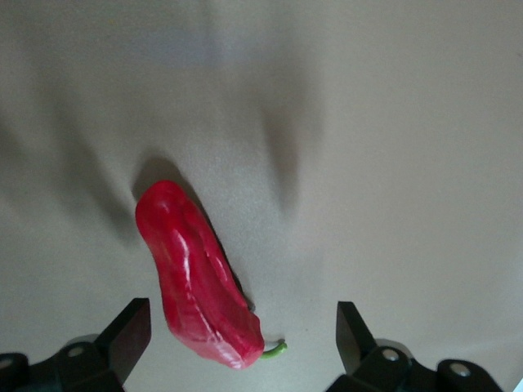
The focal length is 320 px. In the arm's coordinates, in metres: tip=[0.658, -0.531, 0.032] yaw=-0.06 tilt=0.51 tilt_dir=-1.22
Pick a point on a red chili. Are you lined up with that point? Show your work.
Red chili: pixel (207, 314)
Spot straight below the gripper: (237, 285)
Gap right in the picture ≈ -0.017 m
Gap up in the picture ≈ 0.005 m (measured parallel to the ground, though from here the point appears below the landing spot)
Picture right, in the arm's axes = (cos(yaw), sin(yaw)) = (cos(-0.06), sin(-0.06)) = (0.998, -0.060)
Picture up, in the arm's axes = (-sin(yaw), cos(yaw)) = (0.060, 0.998)
Move = gap right × picture right + gap up × picture up = -0.017 × (0.998, -0.060) + 0.005 × (0.060, 0.998) = (-0.017, 0.006) m
New position = tip + move = (0.658, -0.531) + (-0.017, 0.006) = (0.641, -0.525) m
Length of the move = √((-0.017)² + 0.006²) = 0.018 m
Lined up (within 0.02 m)? 0.018 < 0.02, so yes
